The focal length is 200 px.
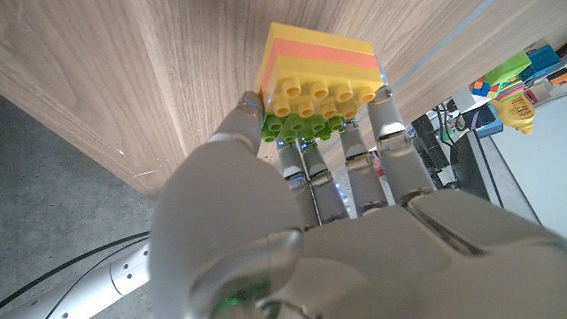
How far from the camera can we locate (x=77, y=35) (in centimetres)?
13.3

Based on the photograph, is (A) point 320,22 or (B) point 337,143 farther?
(B) point 337,143

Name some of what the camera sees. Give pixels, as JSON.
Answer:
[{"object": "legos", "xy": [320, 89]}]

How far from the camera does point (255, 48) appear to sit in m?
0.18

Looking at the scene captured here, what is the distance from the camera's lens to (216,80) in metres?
0.20

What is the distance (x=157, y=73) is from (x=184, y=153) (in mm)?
164

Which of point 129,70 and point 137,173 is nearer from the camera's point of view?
point 129,70

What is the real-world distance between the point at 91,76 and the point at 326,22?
207 mm

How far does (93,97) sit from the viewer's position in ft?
0.59

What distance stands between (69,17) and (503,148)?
259.1cm

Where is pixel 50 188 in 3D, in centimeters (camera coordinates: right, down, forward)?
(-87.3, 6.5, 73.4)

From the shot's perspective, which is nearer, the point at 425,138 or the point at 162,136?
the point at 162,136

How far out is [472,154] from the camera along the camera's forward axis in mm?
693

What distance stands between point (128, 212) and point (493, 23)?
3.623ft

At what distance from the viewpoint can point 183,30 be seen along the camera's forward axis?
0.15m

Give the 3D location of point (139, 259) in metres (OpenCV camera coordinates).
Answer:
(-0.267, 0.152, 0.362)

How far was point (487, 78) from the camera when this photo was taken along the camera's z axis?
1.695 ft

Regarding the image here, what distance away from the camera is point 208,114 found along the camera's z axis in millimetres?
252
